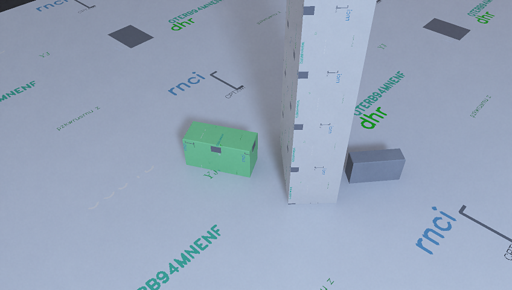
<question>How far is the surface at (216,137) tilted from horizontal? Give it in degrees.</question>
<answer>0</answer>
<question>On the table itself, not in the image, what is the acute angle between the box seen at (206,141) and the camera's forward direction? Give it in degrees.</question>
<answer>75</answer>
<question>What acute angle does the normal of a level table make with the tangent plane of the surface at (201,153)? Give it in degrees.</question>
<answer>0</answer>
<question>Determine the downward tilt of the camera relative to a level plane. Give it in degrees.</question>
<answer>43</answer>
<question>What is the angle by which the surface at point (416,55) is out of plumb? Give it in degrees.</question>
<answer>90</answer>
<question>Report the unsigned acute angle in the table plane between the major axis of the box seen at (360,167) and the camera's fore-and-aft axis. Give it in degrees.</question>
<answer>84</answer>
